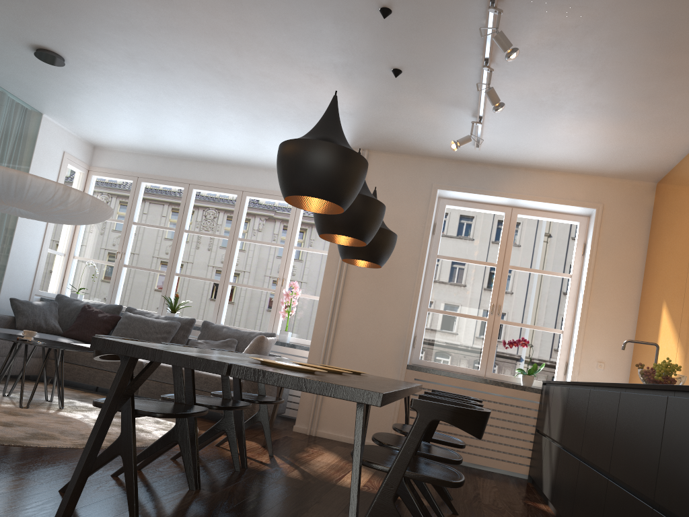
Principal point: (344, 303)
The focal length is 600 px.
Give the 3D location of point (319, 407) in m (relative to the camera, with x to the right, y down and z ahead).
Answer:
(-0.23, 0.97, 5.56)

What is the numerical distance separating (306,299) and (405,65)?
2276 inches

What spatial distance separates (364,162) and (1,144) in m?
5.09

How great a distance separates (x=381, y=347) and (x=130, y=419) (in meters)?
3.37

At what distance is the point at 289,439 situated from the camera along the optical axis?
508 centimetres

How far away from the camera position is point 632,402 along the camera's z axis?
2.56m

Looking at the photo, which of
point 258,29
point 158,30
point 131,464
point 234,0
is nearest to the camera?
point 131,464

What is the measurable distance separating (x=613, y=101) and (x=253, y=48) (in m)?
2.50

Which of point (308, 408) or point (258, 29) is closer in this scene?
point (258, 29)

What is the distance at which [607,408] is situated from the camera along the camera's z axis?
2.96 metres

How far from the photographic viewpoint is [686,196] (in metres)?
4.45

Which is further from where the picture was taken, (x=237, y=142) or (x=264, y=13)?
(x=237, y=142)

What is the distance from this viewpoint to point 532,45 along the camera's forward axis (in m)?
3.54

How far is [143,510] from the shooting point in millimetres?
2456

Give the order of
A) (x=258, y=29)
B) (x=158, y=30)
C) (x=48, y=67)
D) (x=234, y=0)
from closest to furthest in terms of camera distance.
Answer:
(x=234, y=0)
(x=258, y=29)
(x=158, y=30)
(x=48, y=67)

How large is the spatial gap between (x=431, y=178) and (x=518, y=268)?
1.19 m

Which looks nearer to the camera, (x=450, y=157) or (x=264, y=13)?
(x=264, y=13)

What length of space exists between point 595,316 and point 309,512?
3471 mm

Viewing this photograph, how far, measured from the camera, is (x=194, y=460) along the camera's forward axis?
117 inches

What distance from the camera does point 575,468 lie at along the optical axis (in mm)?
3423

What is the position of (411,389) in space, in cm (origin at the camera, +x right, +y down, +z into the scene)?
(37, 47, 327)

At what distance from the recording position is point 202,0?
3712 millimetres

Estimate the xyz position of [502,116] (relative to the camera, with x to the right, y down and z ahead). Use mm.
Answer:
(1206, -1424, 4546)
